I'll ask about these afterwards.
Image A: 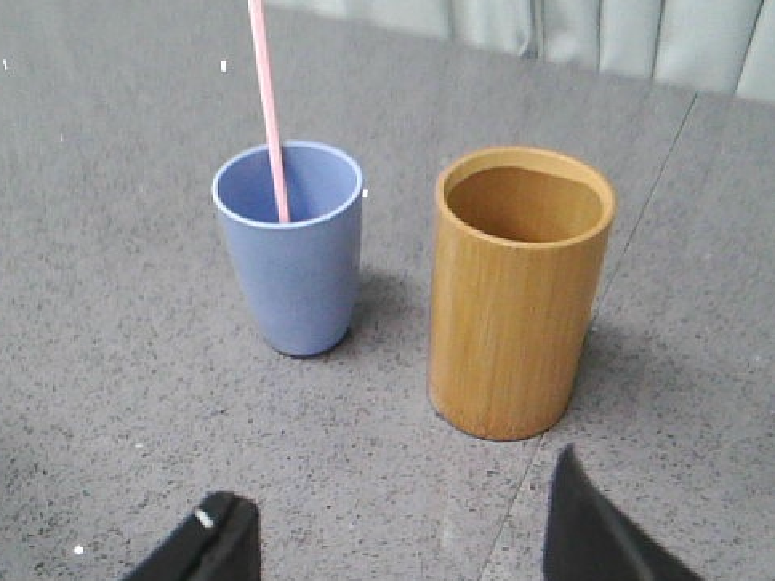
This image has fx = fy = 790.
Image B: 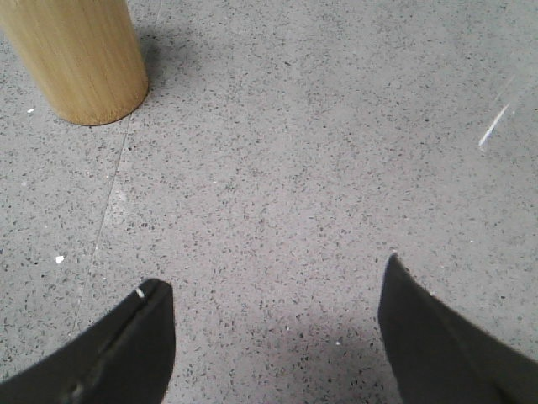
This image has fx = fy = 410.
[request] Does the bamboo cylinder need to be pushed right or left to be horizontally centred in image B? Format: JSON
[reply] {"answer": "right"}
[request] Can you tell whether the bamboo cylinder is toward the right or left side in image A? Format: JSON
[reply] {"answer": "right"}
